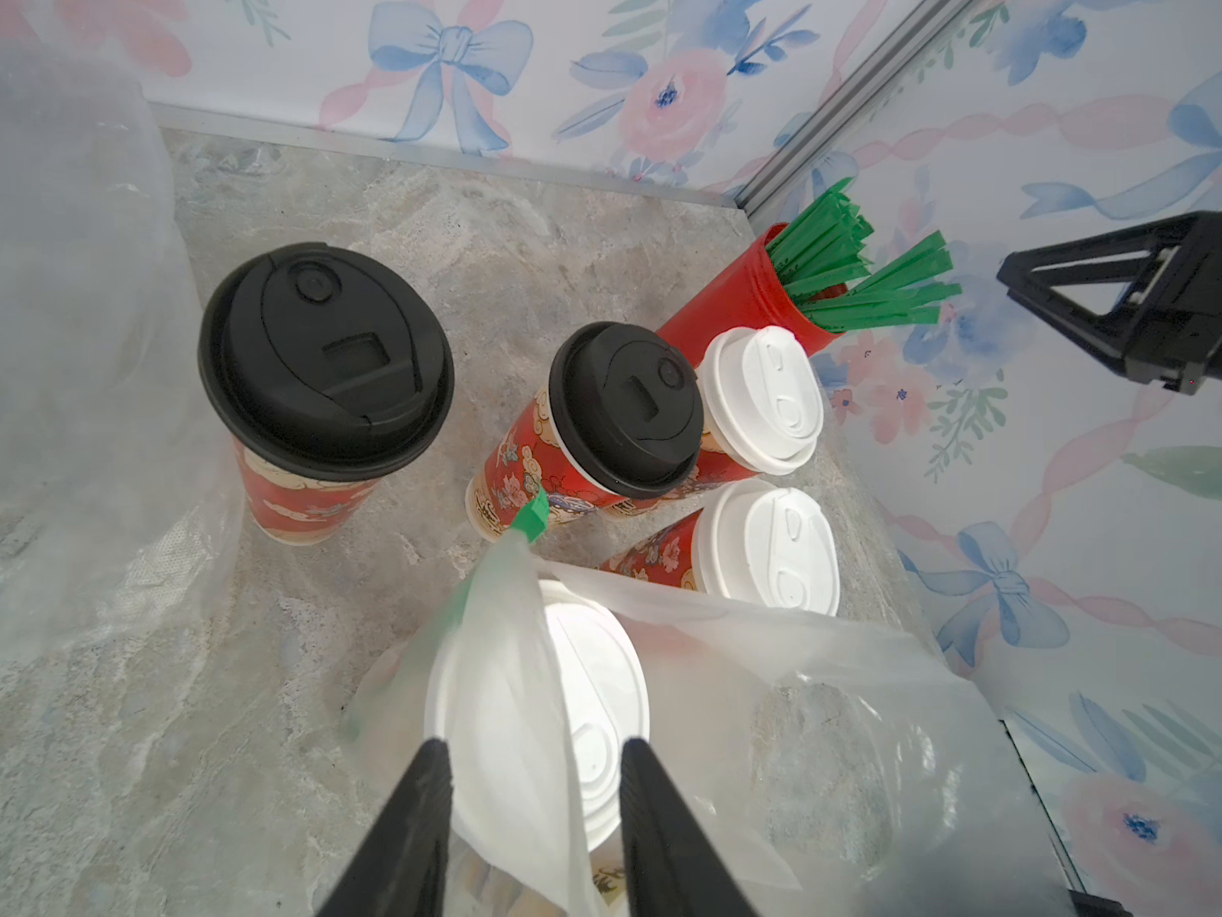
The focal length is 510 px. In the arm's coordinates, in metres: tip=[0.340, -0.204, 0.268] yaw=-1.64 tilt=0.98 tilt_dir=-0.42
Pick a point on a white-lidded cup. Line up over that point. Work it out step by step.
White-lidded cup: pixel (602, 682)
Going straight down, the gripper lands at: (345, 730)
Offset right in the picture ≈ 0.066 m
Offset up in the picture ≈ 0.018 m
Picture right, in the arm's axes = (cos(yaw), sin(yaw)) = (cos(-1.64), sin(-1.64)) = (-0.069, -0.998)
Picture up, in the arm's axes = (-sin(yaw), cos(yaw)) = (0.998, -0.069)
Move = offset right · picture right + offset up · picture up = 0.066 · (-0.069, -0.998) + 0.018 · (0.998, -0.069) = (0.013, -0.067) m
New position = tip + move = (0.340, -0.204) + (0.013, -0.067) = (0.353, -0.271) m
Distance to move = √(0.013² + (-0.067)²) = 0.068 m
Lined up to begin with (within 0.02 m)? 0.068 ≥ 0.02, so no
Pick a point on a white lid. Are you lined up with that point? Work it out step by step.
White lid: pixel (765, 539)
Going straight down, the gripper lands at: (345, 730)
Offset right in the picture ≈ 0.157 m
Offset up in the picture ≈ 0.080 m
Picture right, in the arm's axes = (cos(yaw), sin(yaw)) = (cos(-1.64), sin(-1.64)) = (-0.069, -0.998)
Picture up, in the arm's axes = (-sin(yaw), cos(yaw)) = (0.998, -0.069)
Move = offset right · picture right + offset up · picture up = 0.157 · (-0.069, -0.998) + 0.080 · (0.998, -0.069) = (0.069, -0.162) m
New position = tip + move = (0.340, -0.204) + (0.069, -0.162) = (0.409, -0.366) m
Distance to move = √(0.069² + (-0.162)²) = 0.176 m
Lined up (within 0.02 m)? 0.176 ≥ 0.02, so no
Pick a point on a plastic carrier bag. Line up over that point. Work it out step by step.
Plastic carrier bag: pixel (32, 501)
Going straight down, the gripper lands at: (345, 730)
Offset right in the picture ≈ -0.170 m
Offset up in the picture ≈ 0.101 m
Picture right, in the arm's axes = (cos(yaw), sin(yaw)) = (cos(-1.64), sin(-1.64)) = (-0.069, -0.998)
Picture up, in the arm's axes = (-sin(yaw), cos(yaw)) = (0.998, -0.069)
Move = offset right · picture right + offset up · picture up = -0.170 · (-0.069, -0.998) + 0.101 · (0.998, -0.069) = (0.113, 0.163) m
New position = tip + move = (0.340, -0.204) + (0.113, 0.163) = (0.453, -0.041) m
Distance to move = √(0.113² + 0.163²) = 0.198 m
Lined up to begin with (within 0.02 m)? 0.198 ≥ 0.02, so no
